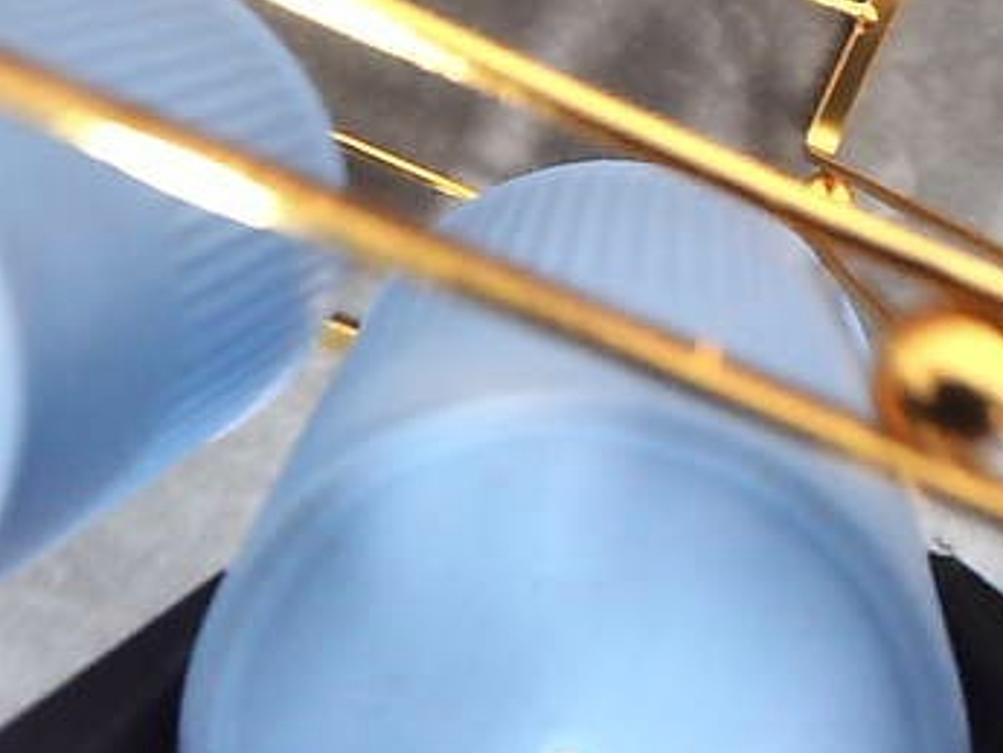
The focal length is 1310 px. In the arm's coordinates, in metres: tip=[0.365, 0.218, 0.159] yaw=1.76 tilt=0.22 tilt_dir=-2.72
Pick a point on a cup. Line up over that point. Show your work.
Cup: pixel (568, 742)
Going straight down, the gripper lands at: (589, 613)
Gap right in the image ≈ 0.000 m
Gap up in the image ≈ 0.004 m
Image right, in the arm's axes = (cos(yaw), sin(yaw)) = (cos(1.76), sin(1.76)) = (-0.188, 0.982)
Image up, in the arm's axes = (-sin(yaw), cos(yaw)) = (-0.982, -0.188)
Move = gap right * image right + gap up * image up = 0.000 * (-0.188, 0.982) + 0.004 * (-0.982, -0.188) = (-0.004, -0.001) m
Target = tip + move = (0.365, 0.218) + (-0.004, -0.001) = (0.361, 0.217) m
Distance to move = sqrt((-0.004)^2 + (-0.001)^2) = 0.004 m
Lined up to begin with (within 0.02 m)? 0.004 < 0.02, so yes
